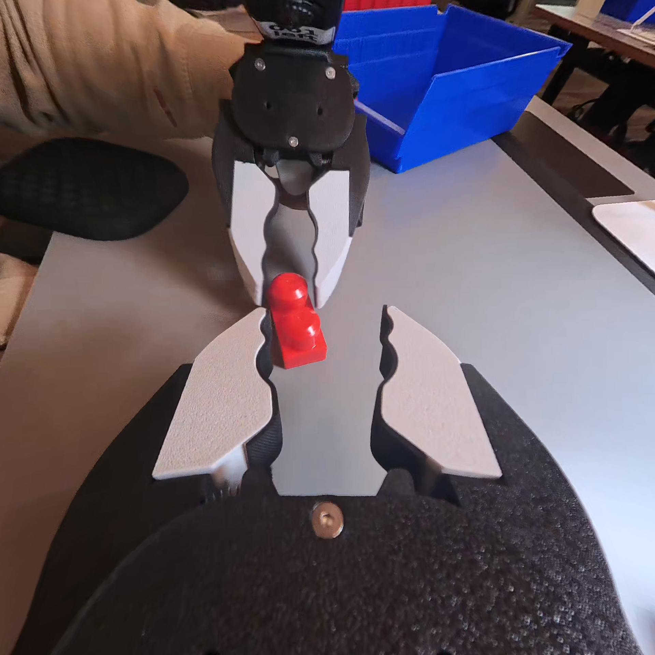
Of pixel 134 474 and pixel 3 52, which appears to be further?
pixel 3 52

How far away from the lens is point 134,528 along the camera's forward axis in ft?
0.170

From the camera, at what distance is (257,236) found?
7.15 inches

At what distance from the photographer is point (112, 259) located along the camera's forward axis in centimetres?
24.4

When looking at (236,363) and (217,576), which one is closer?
(217,576)

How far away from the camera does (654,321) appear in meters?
0.255

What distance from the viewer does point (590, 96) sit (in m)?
2.547

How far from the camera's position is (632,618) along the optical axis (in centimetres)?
14.4

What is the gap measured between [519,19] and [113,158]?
6.193 metres

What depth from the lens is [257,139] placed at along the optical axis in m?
0.166

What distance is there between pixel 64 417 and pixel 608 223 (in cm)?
55.3

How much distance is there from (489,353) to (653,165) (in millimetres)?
2260

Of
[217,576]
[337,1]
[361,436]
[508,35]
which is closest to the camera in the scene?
[217,576]

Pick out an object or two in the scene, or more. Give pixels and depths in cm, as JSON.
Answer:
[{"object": "blue bin", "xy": [461, 92], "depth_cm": 29.8}]

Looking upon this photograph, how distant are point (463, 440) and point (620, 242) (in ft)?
1.324

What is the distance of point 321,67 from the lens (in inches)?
6.29

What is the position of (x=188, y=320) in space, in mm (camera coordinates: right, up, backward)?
(-110, 6, -217)

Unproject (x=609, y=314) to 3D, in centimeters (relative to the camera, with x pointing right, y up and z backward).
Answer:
(26.2, 1.3, -25.5)
